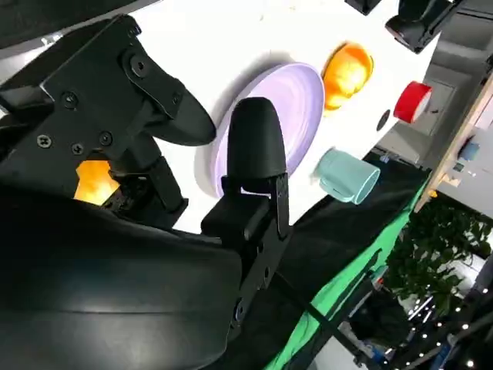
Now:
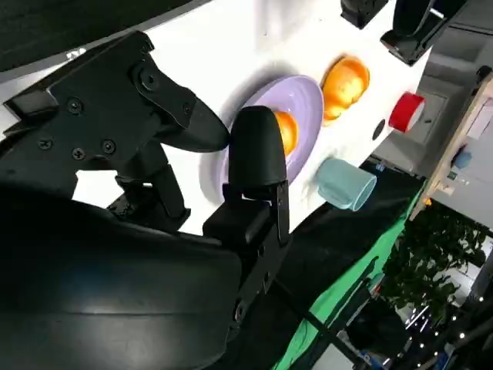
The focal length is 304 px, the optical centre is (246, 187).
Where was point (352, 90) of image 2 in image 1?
[354, 79]
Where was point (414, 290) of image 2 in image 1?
[417, 282]
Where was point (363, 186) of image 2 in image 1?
[366, 179]
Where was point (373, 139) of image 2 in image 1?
[378, 129]
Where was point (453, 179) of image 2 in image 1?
[459, 171]
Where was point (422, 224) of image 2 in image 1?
[427, 216]
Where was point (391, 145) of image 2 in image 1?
[396, 136]
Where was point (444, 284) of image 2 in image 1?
[448, 276]
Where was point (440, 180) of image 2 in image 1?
[446, 172]
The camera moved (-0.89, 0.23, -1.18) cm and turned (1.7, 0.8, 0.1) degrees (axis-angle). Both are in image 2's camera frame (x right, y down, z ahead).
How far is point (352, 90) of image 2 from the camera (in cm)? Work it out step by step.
In image 1: (354, 79)
Lens distortion: small
Corrected for the turn = (354, 79) rotated by (-1.7, -0.8, -0.1) degrees = (348, 89)
Shift in x = 348 - 352 = -4 px, too small to triangulate
Estimated depth: about 42.0 cm
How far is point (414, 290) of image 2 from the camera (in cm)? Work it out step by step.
In image 1: (417, 282)
Lens distortion: small
Corrected for the turn = (417, 282) rotated by (-1.7, -0.8, -0.1) degrees = (413, 291)
Shift in x = 413 - 414 = -1 px, too small to triangulate
Estimated depth: about 368.3 cm
